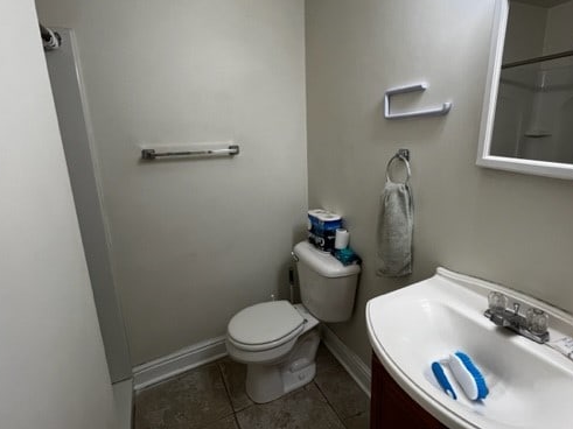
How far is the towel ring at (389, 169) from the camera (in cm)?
126.4
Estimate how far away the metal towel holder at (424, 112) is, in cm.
117.6
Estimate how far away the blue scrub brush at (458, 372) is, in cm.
80.6
